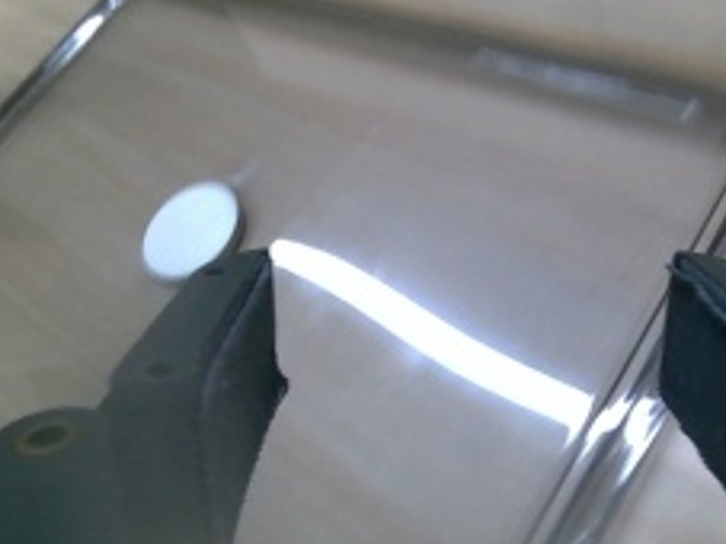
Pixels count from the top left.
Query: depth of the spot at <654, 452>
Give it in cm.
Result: 14.3 centimetres
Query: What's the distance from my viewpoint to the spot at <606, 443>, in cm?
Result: 14.8 centimetres
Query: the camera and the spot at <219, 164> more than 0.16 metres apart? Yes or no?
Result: yes
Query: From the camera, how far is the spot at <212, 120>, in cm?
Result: 26.1 centimetres
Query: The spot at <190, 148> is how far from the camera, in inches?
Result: 10.2 inches
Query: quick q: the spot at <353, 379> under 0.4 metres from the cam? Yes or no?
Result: yes
